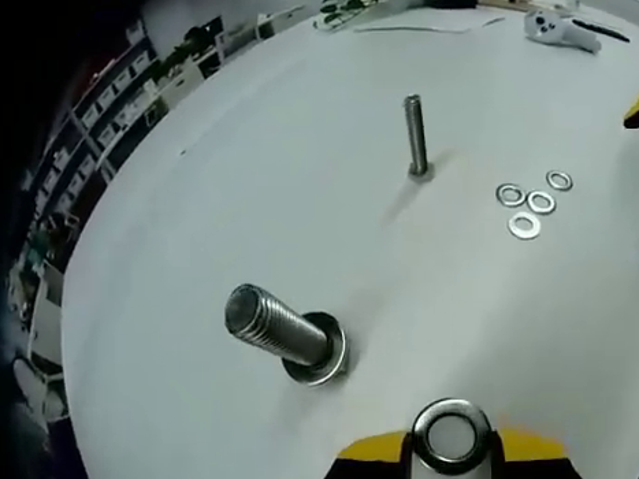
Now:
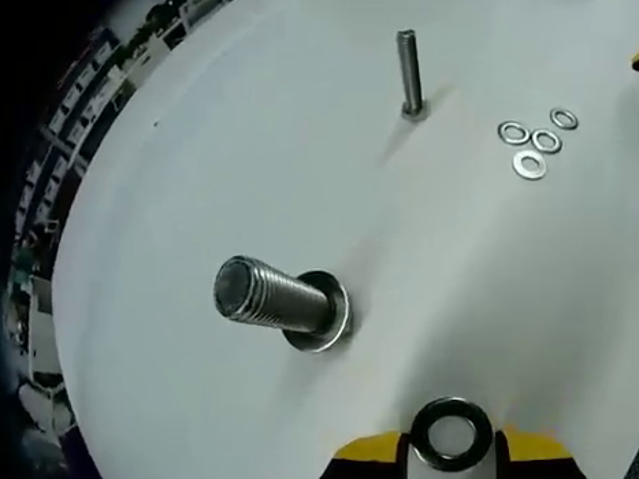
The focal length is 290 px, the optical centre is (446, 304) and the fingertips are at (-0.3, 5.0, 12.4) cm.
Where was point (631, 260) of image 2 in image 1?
[622, 312]
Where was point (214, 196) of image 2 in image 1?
[232, 229]
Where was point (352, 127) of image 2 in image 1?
[362, 184]
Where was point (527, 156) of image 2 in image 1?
[522, 217]
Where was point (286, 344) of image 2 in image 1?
[284, 373]
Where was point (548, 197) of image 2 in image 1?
[541, 256]
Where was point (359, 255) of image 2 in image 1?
[358, 303]
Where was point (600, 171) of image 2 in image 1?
[592, 229]
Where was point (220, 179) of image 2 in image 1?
[239, 215]
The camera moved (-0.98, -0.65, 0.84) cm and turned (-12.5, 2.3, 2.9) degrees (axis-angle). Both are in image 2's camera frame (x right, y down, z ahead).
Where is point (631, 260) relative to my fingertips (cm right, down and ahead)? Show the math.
Same point in image 1: (622, 312)
Lens distortion: too large to triangulate
Depth: about 13.5 cm
Right of the camera: about 10.2 cm
Down from the camera: about -2.4 cm
Offset = (right, down, depth) - fingertips = (10.2, -2.4, 13.5) - (-0.3, 5.0, 12.4) = (10.5, -7.4, 1.1) cm
Between the fingers? no
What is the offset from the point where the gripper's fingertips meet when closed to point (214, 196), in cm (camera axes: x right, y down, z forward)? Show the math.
Same point in image 1: (232, 229)
Lens distortion: too large to triangulate
Depth: about 14.4 cm
Right of the camera: about -16.4 cm
Down from the camera: about -7.6 cm
Offset = (right, down, depth) - fingertips = (-16.4, -7.6, 14.4) - (-0.3, 5.0, 12.4) = (-16.1, -12.6, 2.0) cm
Between the fingers? no
